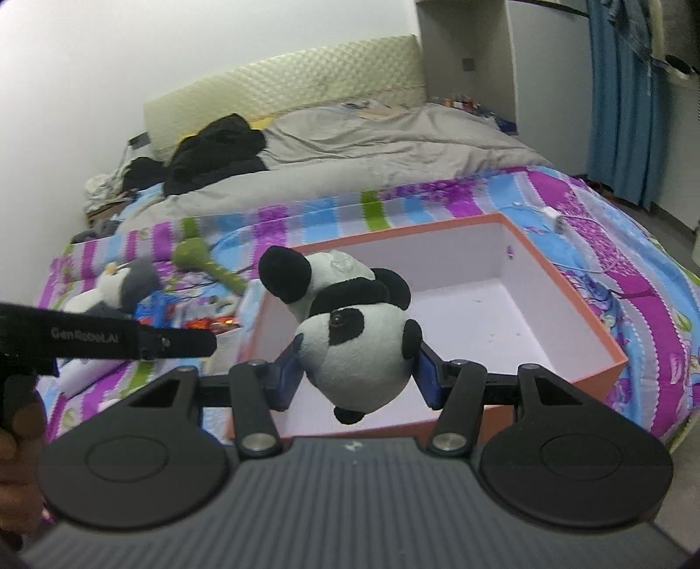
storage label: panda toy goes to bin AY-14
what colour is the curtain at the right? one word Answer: blue
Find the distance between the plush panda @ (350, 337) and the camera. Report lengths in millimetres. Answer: 118
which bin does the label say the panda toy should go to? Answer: bin AY-14
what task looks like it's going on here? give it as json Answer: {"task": "moving a plush panda into or out of an open box"}
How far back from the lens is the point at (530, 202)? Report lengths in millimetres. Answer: 670
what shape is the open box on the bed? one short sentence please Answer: it's rectangular with an open top.
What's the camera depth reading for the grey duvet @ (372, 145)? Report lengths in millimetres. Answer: 1016
